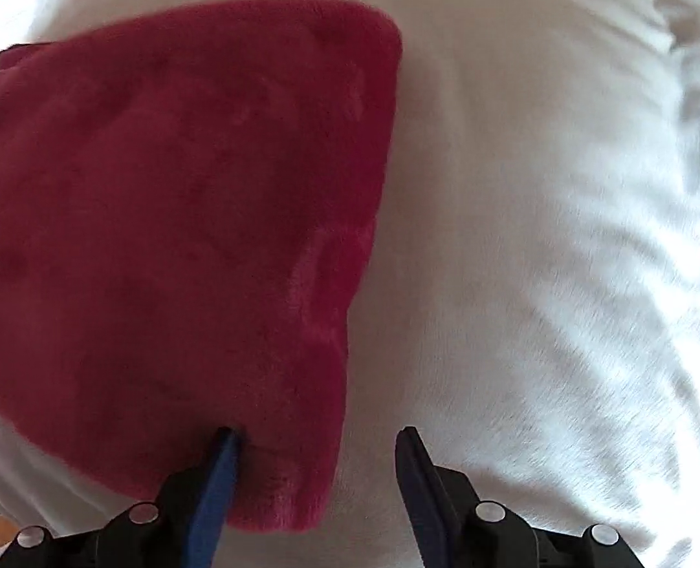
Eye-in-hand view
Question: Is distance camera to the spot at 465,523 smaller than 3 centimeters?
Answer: No.

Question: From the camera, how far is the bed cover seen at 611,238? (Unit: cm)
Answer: 16.1 centimeters.

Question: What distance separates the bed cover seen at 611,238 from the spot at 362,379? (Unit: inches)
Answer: 5.3 inches.

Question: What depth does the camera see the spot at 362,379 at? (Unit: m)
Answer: 0.163 meters.

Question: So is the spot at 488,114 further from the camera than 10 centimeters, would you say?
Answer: Yes.

